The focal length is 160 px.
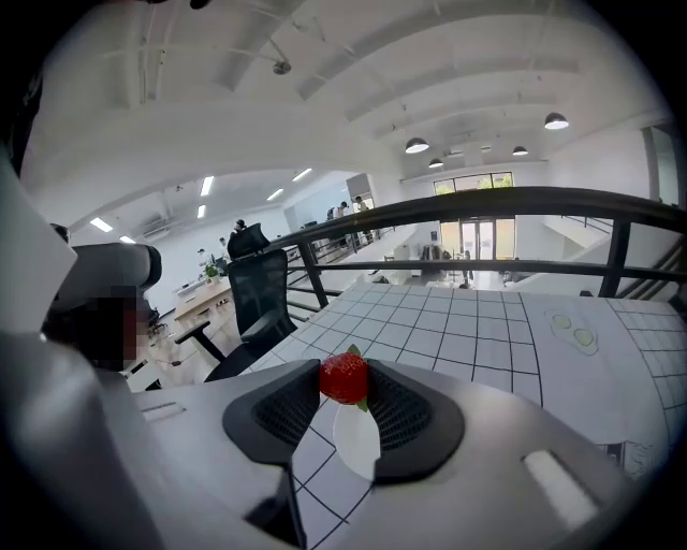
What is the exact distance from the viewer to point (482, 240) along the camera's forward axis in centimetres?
495.2

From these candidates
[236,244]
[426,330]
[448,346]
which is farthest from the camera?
[236,244]

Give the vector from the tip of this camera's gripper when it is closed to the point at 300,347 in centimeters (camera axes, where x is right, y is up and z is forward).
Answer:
(-10.3, -11.7, 26.9)

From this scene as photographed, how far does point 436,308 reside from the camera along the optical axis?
36.9 cm

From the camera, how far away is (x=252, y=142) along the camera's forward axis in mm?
1857

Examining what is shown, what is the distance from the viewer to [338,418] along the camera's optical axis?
18.9 cm

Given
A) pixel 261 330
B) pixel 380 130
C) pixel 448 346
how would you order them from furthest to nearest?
pixel 380 130 → pixel 261 330 → pixel 448 346

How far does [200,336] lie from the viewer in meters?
0.73

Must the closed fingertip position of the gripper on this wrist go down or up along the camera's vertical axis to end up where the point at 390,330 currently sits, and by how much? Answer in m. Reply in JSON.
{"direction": "down", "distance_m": 0.065}

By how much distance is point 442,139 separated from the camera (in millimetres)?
3765

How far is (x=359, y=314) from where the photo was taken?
445mm

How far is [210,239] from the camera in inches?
198.94

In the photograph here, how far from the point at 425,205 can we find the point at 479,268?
27.9 cm

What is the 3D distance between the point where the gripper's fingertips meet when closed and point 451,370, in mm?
233

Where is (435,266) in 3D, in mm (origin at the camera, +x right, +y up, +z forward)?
(341, 44, 563)

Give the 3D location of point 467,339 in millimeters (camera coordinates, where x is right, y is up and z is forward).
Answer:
(234, -117, 256)

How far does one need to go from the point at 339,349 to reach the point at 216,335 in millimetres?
2880

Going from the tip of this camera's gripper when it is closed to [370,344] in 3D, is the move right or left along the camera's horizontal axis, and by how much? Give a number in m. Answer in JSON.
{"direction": "right", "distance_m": 0.063}

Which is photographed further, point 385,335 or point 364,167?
point 364,167

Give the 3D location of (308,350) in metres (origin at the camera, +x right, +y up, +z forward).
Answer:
(-0.084, -0.169, 0.358)

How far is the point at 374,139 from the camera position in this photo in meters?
4.11

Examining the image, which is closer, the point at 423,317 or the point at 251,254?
the point at 423,317

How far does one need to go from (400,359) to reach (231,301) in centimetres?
443.9

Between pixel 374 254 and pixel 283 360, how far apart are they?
414.0 cm

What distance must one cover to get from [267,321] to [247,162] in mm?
2537

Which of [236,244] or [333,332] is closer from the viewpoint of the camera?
[333,332]

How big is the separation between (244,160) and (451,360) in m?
2.95
